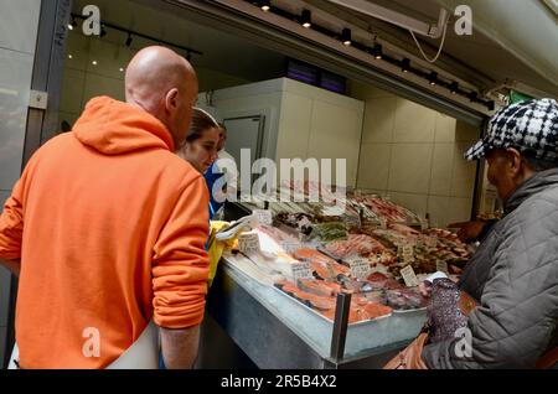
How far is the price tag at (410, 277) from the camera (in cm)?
204.5
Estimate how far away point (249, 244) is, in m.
2.072
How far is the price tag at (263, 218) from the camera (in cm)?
263.1
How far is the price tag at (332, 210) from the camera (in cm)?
353.7
